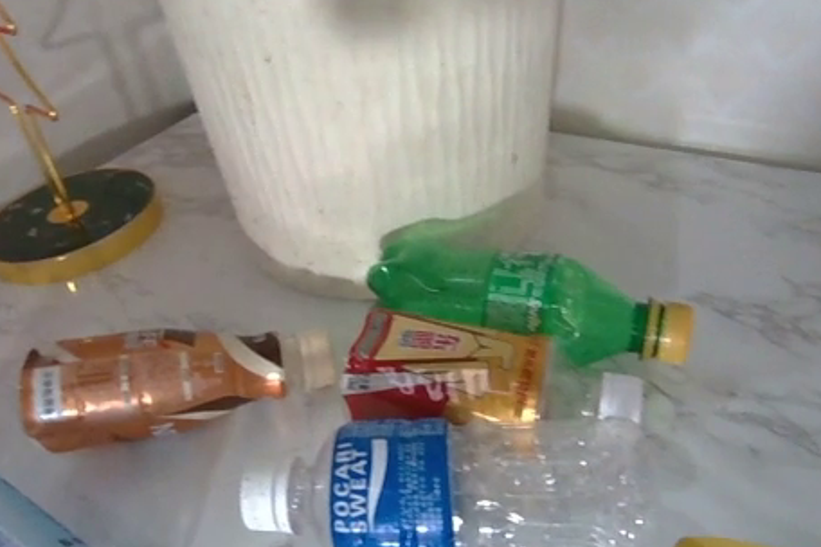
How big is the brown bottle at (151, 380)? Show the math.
Real size ≈ 16.1 cm
Opposite edges: (21, 402), (330, 352)
Size in the image = √((330 − 21)² + (402 − 352)²) = 313 px
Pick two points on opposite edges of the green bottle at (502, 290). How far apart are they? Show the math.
Real size ≈ 15.9 cm
Opposite edges: (383, 254), (688, 346)
Size in the image = √((688 − 383)² + (346 − 254)²) = 319 px
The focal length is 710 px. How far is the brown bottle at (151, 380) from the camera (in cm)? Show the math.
Depth = focal length × real size / size in the image = 710 × 16.1 / 313 = 36.5 cm
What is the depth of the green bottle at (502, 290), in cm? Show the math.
Depth = focal length × real size / size in the image = 710 × 15.9 / 319 = 35.4 cm
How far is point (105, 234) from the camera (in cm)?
55.6
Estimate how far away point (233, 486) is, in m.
0.357
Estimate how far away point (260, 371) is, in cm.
36.0
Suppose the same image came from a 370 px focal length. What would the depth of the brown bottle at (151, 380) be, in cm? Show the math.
Depth = focal length × real size / size in the image = 370 × 16.1 / 313 = 19.0 cm
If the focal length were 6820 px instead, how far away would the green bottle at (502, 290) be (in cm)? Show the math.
Depth = focal length × real size / size in the image = 6820 × 15.9 / 319 = 339.9 cm
